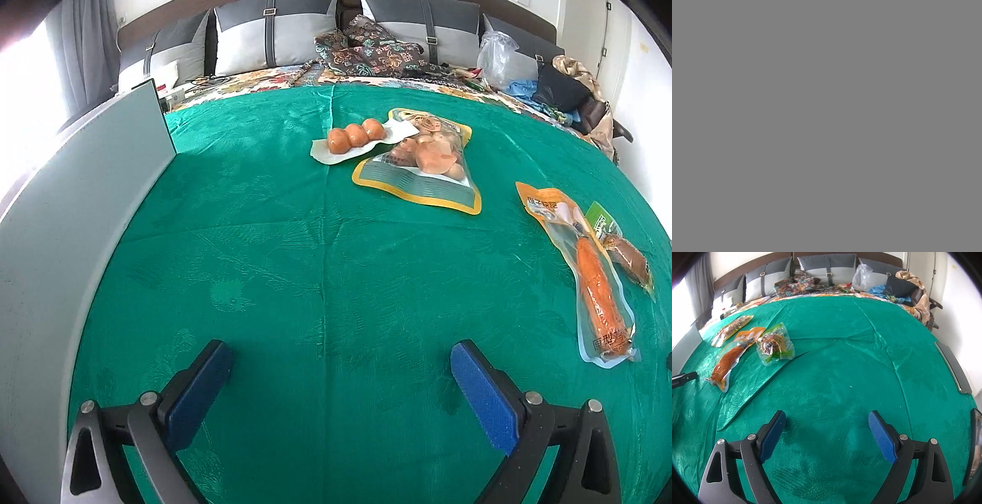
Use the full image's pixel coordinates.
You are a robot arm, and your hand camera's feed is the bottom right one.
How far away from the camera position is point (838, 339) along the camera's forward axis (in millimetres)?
203

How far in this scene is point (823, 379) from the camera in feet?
0.490

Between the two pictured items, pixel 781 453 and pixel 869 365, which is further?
pixel 869 365

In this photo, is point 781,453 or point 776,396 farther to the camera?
point 776,396

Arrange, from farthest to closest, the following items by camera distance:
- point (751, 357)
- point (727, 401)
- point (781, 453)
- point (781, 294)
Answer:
1. point (781, 294)
2. point (751, 357)
3. point (727, 401)
4. point (781, 453)

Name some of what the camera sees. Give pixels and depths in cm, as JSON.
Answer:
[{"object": "green-labelled pack", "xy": [775, 345], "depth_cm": 16.0}]

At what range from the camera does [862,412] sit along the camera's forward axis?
0.122m

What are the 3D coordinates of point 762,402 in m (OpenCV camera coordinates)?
(-0.077, 0.027, 0.131)

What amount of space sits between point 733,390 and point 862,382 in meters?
0.184

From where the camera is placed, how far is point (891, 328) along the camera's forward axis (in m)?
0.241

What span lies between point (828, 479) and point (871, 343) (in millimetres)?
212

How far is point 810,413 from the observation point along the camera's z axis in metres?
0.123

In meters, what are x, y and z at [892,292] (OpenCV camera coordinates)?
(0.593, -0.775, 0.723)

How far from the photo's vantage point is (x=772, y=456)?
94 mm

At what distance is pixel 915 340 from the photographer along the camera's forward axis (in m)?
0.217

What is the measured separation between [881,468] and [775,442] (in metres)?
0.101

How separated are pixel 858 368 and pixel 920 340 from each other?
216 millimetres

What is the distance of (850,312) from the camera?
292 millimetres
